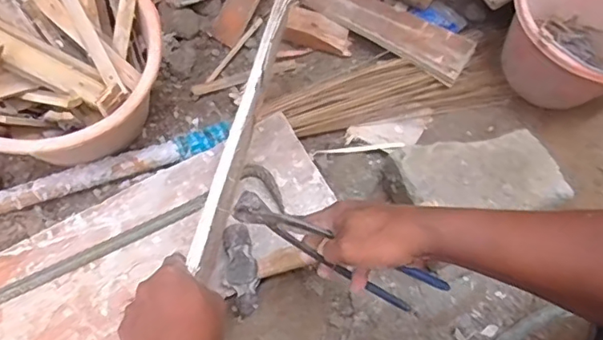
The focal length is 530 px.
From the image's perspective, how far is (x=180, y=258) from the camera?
18.30 inches

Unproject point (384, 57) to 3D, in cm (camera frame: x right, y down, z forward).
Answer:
(14.4, -19.6, 91.8)

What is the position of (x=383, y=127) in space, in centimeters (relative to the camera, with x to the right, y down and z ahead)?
(13.3, -6.9, 85.4)

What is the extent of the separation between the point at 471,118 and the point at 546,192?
0.203 meters

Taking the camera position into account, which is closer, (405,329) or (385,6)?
(405,329)

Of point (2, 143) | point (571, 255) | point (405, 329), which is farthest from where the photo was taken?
point (405, 329)

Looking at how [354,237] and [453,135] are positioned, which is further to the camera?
[453,135]

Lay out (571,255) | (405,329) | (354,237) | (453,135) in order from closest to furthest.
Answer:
(571,255), (354,237), (405,329), (453,135)

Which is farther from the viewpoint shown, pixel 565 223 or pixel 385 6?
pixel 385 6

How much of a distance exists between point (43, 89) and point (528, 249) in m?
0.555

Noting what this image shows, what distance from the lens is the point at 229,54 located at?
35.93 inches

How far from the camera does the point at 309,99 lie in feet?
2.720

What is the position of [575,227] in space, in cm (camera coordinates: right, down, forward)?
(19.4, 4.1, 37.5)

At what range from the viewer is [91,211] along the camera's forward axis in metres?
0.727

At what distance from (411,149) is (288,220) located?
29.7cm

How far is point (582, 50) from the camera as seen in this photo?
886mm

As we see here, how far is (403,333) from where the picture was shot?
2.409 feet

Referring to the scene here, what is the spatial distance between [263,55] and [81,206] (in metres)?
0.408

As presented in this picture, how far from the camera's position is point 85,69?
636 mm

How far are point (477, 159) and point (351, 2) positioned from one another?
0.372m

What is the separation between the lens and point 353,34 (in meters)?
0.931

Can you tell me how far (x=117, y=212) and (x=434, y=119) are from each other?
20.04 inches

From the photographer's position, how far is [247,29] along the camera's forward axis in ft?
2.957
